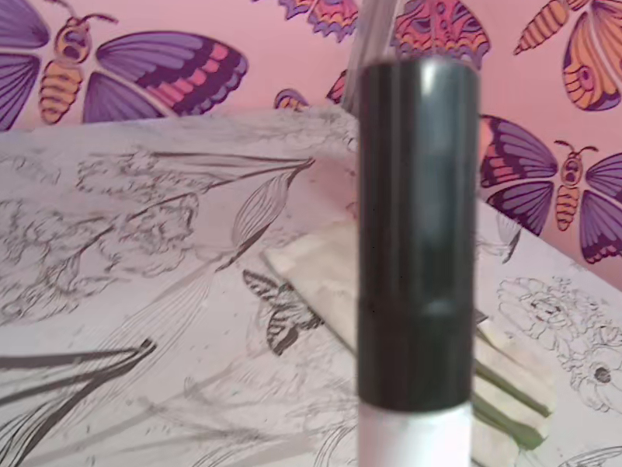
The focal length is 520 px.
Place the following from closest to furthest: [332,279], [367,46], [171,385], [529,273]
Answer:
1. [171,385]
2. [332,279]
3. [529,273]
4. [367,46]

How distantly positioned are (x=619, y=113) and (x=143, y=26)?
1.669 feet

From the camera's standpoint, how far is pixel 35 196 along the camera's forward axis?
1.512ft

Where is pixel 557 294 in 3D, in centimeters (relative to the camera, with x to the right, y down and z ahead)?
(25.9, 6.0, 51.3)

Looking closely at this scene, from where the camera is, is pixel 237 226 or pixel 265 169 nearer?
pixel 237 226

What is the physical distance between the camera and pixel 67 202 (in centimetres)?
46.5

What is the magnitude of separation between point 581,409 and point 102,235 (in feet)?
1.300

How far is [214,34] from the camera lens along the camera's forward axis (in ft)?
2.092

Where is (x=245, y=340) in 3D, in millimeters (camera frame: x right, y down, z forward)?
(-43, 72, 374)

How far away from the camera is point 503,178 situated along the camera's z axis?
0.685 meters

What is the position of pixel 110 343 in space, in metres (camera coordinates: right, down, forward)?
(-0.121, 0.067, 0.349)

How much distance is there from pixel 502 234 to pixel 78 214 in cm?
42.6

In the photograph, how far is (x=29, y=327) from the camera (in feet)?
1.141

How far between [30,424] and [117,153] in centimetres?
30.0

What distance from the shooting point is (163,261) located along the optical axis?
0.427m

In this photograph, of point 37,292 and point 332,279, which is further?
point 332,279

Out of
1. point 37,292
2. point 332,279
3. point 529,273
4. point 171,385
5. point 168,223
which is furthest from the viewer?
point 529,273

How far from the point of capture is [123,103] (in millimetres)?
603

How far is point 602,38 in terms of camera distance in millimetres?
564

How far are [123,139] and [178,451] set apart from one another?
353 millimetres

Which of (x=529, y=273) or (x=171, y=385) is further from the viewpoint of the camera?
(x=529, y=273)

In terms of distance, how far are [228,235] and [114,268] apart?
98 millimetres

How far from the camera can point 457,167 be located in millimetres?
51
